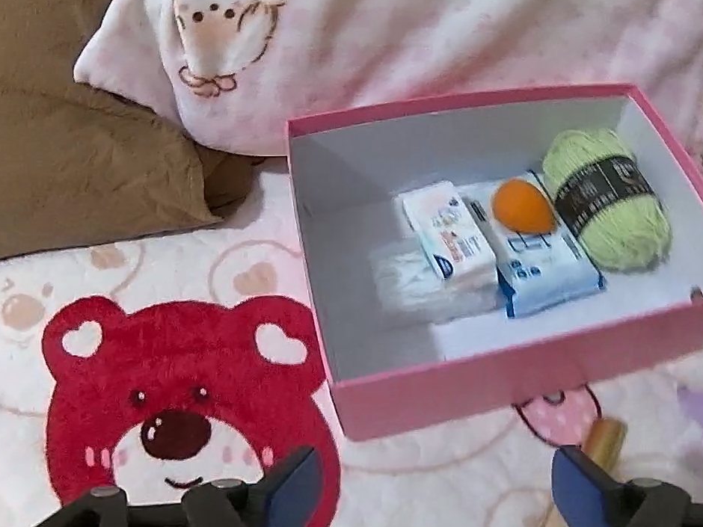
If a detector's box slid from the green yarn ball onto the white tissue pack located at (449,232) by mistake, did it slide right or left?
left
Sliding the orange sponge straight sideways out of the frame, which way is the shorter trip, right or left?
right
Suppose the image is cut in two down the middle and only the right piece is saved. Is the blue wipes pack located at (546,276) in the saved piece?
yes
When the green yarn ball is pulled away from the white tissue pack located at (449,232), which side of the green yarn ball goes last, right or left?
left
